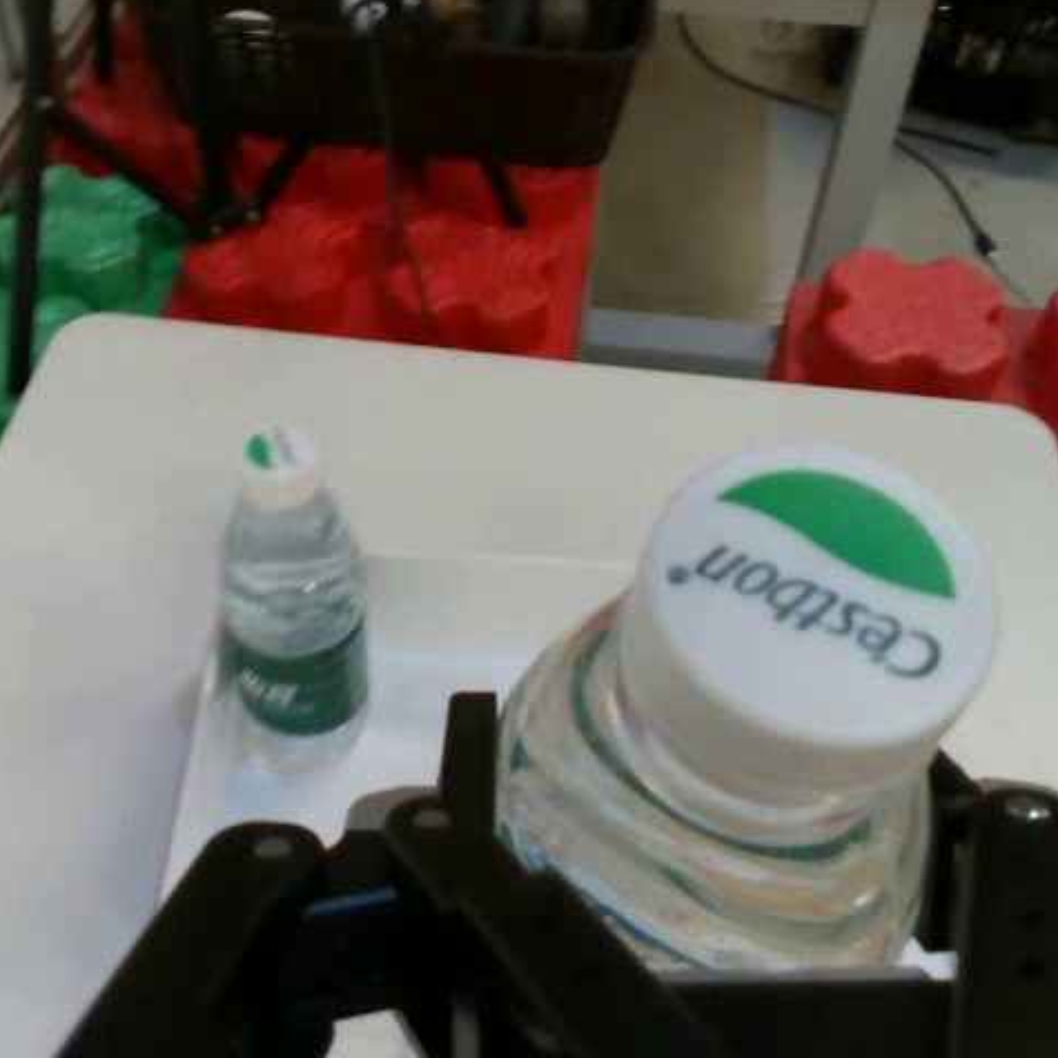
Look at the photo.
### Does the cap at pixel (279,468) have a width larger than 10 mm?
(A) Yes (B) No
A

